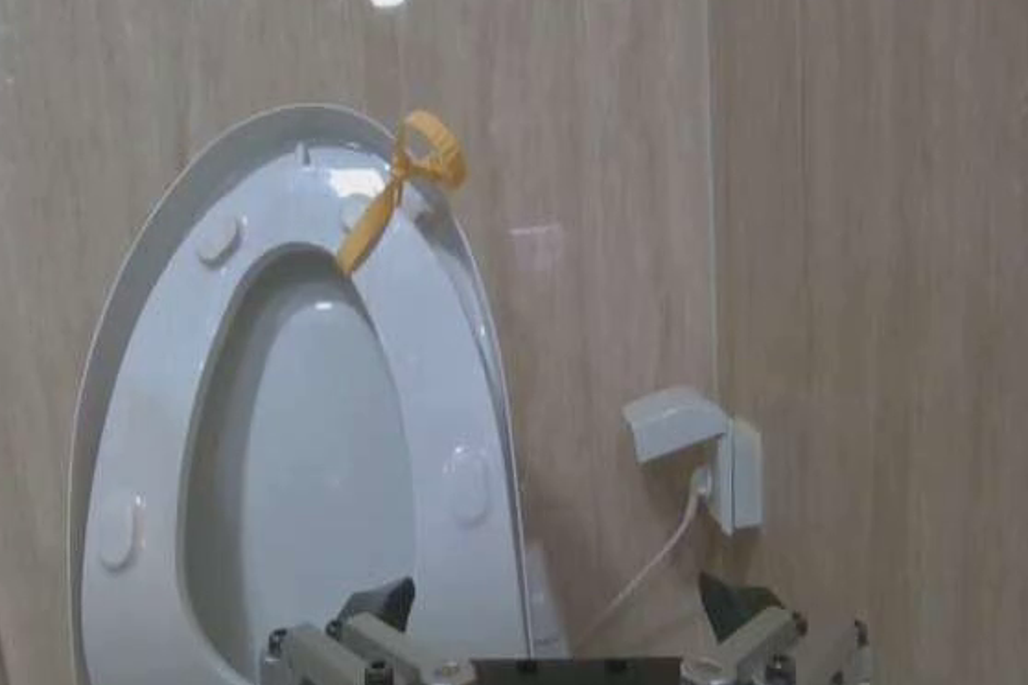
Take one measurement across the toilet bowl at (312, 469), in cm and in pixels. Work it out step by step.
Real size ≈ 39.6 cm
Edge pixels: (69, 517), (508, 432)
Apparent size = √((508 − 69)² + (517 − 432)²) = 447 px
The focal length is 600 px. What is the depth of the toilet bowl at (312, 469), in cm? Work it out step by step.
Depth = focal length × real size ÷ apparent size = 600 × 39.6 ÷ 447 = 53.2 cm
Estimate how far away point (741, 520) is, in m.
0.668
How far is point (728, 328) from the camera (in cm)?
75.8
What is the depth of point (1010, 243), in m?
0.332
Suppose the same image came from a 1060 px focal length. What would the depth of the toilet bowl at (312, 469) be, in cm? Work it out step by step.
Depth = focal length × real size ÷ apparent size = 1060 × 39.6 ÷ 447 = 93.9 cm
